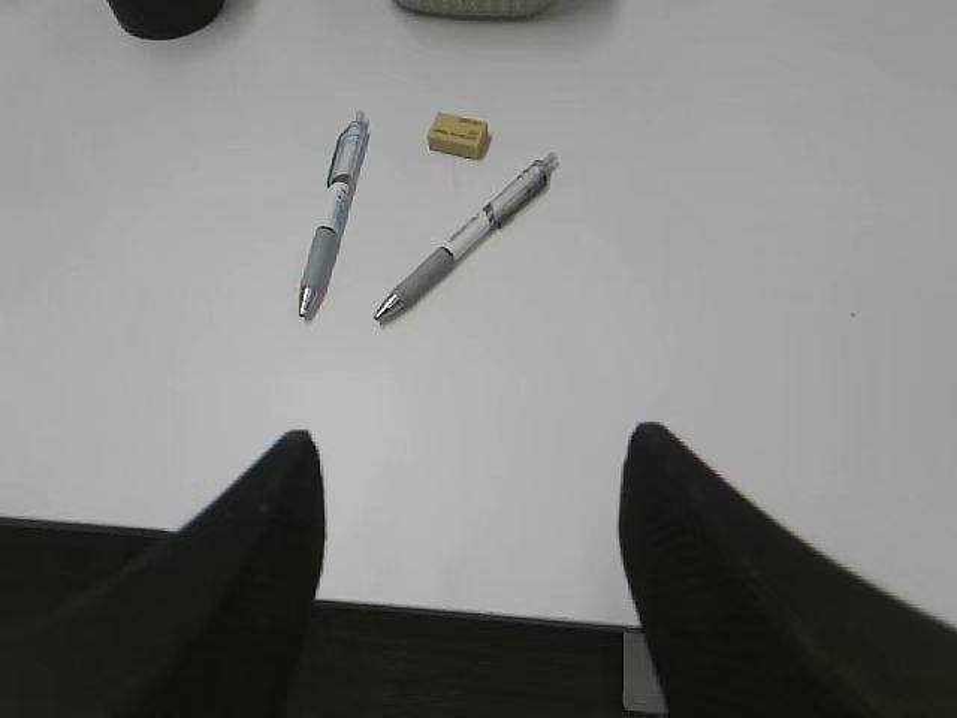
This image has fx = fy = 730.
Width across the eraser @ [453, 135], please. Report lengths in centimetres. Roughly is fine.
It measures about 2 centimetres.
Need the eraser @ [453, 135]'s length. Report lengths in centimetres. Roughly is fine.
Roughly 4 centimetres.
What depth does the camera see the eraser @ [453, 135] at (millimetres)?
Around 434 millimetres.
